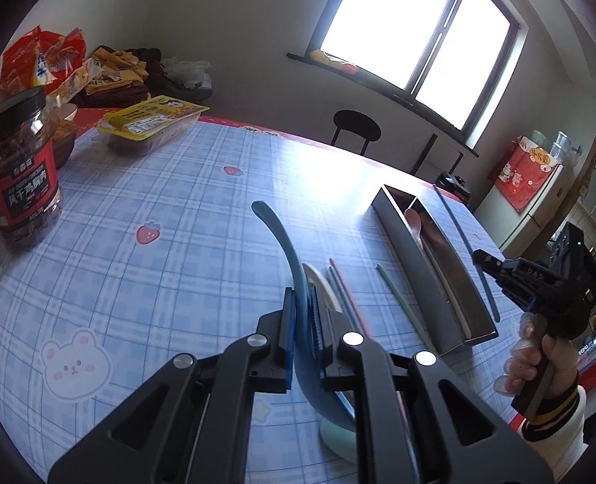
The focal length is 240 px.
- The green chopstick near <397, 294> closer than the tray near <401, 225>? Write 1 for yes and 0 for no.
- 1
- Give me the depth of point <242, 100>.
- approx. 39.6 inches
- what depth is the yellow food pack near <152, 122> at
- approx. 10.5 inches
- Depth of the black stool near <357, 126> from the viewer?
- approx. 40.1 inches
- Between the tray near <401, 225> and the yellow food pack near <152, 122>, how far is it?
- approx. 15.3 inches
